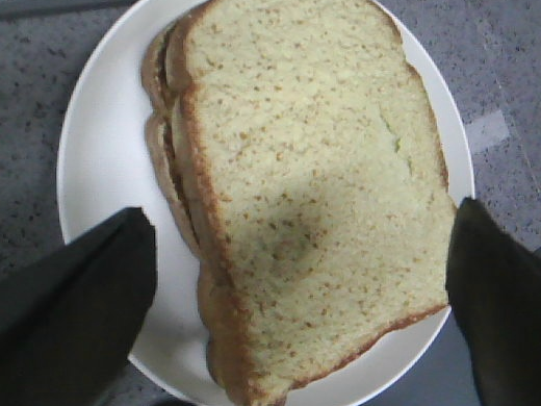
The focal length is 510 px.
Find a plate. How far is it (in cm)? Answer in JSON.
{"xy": [104, 167], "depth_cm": 18.4}
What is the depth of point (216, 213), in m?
0.17
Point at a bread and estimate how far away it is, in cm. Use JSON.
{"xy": [293, 143], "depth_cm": 18.3}
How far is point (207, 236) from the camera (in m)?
0.17
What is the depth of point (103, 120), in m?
0.18
